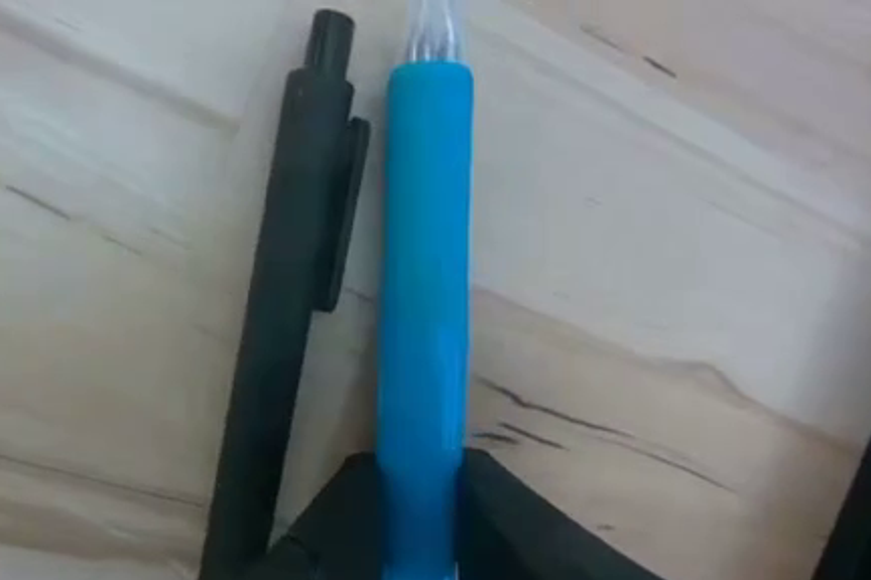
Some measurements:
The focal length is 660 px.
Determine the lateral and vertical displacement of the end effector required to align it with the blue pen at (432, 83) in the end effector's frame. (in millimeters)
1 right / 60 up
